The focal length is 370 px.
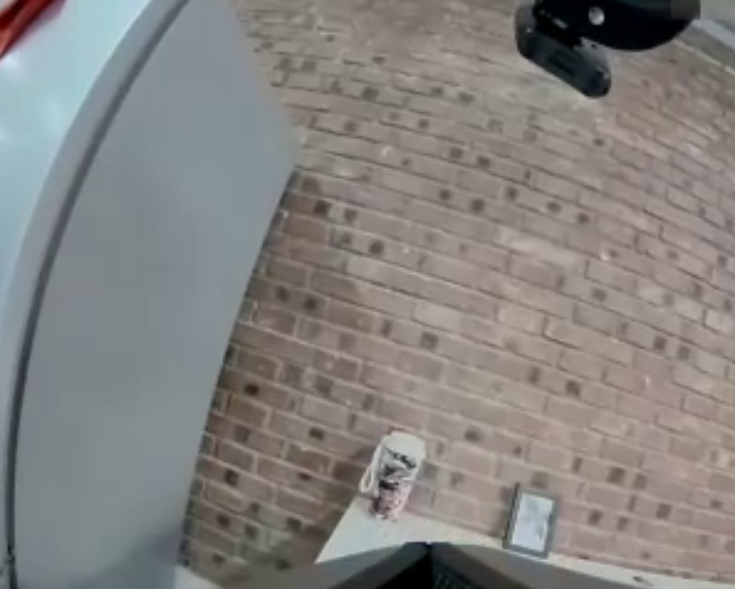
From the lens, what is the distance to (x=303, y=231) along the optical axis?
903mm

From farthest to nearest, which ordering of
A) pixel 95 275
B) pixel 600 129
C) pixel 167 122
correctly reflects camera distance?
pixel 600 129
pixel 167 122
pixel 95 275

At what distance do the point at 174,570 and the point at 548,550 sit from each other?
883 millimetres

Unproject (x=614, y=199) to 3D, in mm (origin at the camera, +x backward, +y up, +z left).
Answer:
(-816, 259, -600)

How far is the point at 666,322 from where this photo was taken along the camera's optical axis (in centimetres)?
74.0

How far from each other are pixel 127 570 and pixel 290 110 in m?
1.11

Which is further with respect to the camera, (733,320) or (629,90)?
(629,90)

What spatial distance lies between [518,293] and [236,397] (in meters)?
0.70

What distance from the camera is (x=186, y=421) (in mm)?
700

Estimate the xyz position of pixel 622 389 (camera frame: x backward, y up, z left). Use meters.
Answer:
(-0.727, -0.205, -0.589)

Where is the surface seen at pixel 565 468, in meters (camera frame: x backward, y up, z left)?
(-0.711, -0.387, -0.447)

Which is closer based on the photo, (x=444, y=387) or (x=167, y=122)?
(x=167, y=122)

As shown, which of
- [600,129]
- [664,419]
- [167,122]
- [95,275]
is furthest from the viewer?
[600,129]

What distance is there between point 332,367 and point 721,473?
104.1 centimetres

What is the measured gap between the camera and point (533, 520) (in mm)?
668

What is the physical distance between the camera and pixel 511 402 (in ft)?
2.50

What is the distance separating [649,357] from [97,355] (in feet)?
3.50

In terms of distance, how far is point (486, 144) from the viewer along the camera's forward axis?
34.83 inches

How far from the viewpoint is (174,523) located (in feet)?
2.29

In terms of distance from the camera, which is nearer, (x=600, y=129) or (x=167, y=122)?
(x=167, y=122)

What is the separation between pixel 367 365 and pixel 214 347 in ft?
1.07

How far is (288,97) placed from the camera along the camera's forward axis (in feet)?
3.24

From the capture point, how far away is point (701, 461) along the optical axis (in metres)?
0.66
